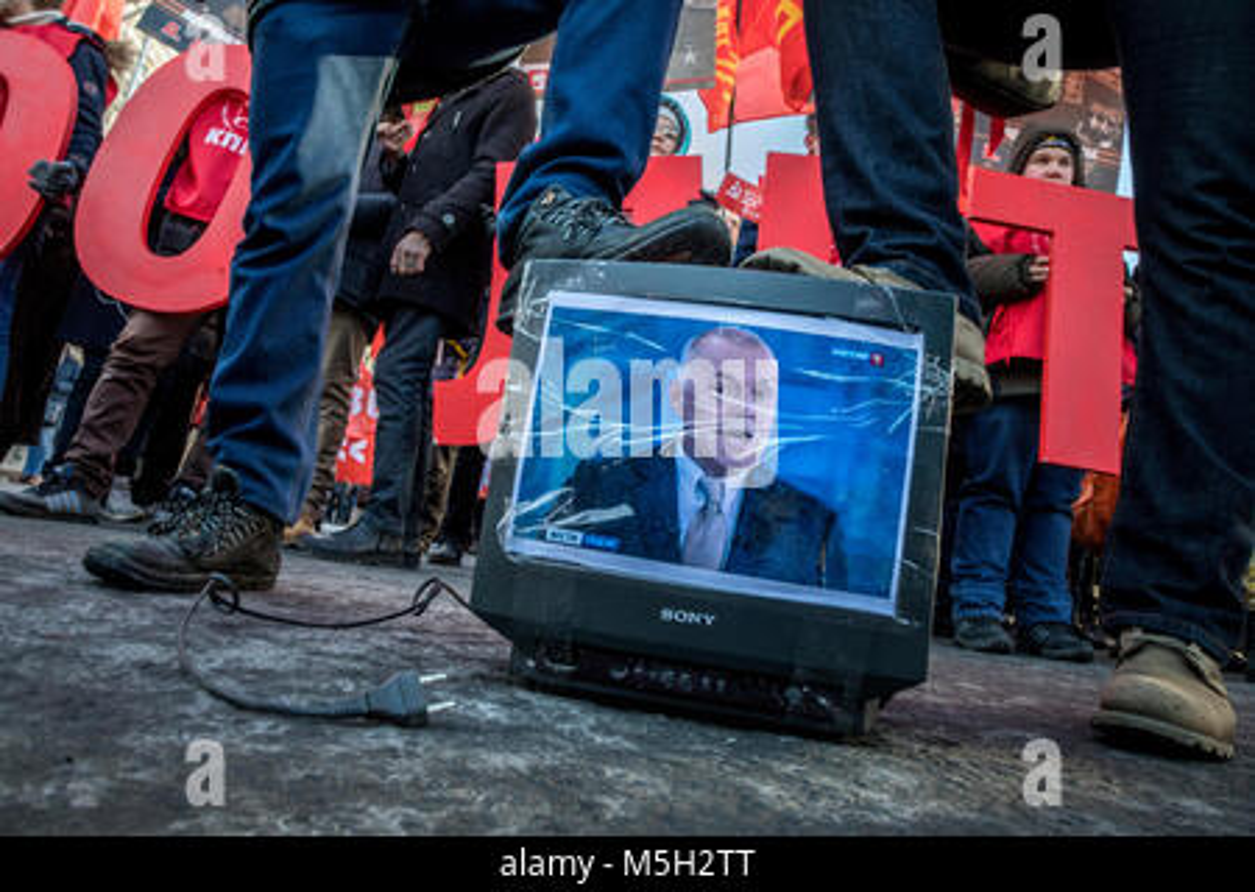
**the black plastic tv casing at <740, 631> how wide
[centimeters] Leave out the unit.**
36.1

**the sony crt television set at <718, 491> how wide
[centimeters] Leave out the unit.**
35.9

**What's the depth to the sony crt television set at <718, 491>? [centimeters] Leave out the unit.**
81.7

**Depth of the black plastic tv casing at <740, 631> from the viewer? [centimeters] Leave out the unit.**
78.3

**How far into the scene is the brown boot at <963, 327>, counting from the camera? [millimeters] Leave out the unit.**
962

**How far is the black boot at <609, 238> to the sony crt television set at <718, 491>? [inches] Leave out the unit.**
12.1

